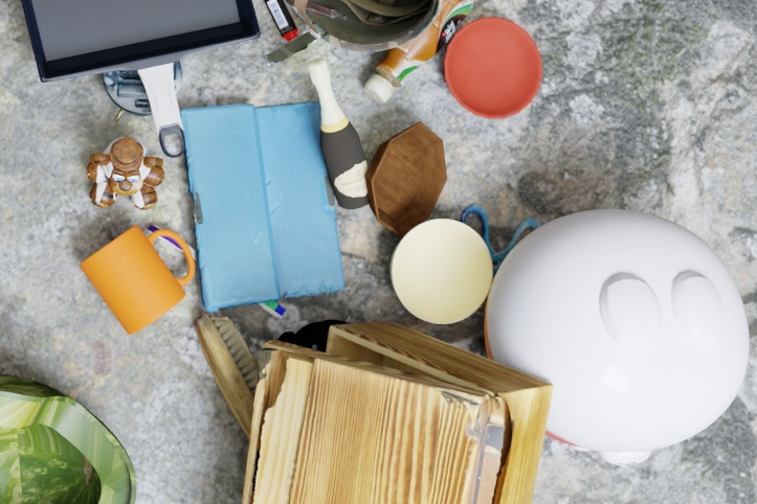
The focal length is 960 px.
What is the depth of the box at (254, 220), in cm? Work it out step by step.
Edges: (243, 104), (266, 303)
True size ≈ 23.1 cm
Size in the image = √((266 − 243)² + (303 − 104)²) = 200 px
Depth = focal length × true size / size in the image = 960 × 23.1 / 200 = 110.9 cm
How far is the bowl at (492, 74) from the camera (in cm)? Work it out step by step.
Edges: (492, 17), (492, 119)
True size ≈ 12.2 cm
Size in the image = 119 − 17 = 102 px
Depth = focal length × true size / size in the image = 960 × 12.2 / 102 = 114.8 cm
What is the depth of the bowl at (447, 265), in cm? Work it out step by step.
Edges: (441, 218), (441, 324)
True size ≈ 12.4 cm
Size in the image = 324 − 218 = 106 px
Depth = focal length × true size / size in the image = 960 × 12.4 / 106 = 112.3 cm
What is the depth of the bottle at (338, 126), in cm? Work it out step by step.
Edges: (322, 59), (355, 208)
True size ≈ 17.1 cm
Size in the image = √((355 − 322)² + (208 − 59)²) = 153 px
Depth = focal length × true size / size in the image = 960 × 17.1 / 153 = 107.3 cm
